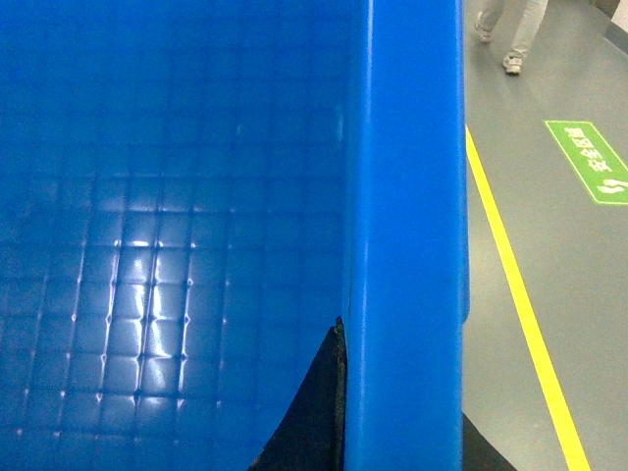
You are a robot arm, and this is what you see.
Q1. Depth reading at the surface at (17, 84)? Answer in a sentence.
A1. The distance from the camera to the surface at (17, 84) is 0.242m.

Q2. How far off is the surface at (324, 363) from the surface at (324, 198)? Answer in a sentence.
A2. The estimated distance from the surface at (324, 363) to the surface at (324, 198) is 0.156m.

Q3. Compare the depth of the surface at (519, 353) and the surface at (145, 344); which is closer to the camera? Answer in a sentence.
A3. The nearer to the camera, of the surface at (519, 353) and the surface at (145, 344), is the surface at (145, 344).

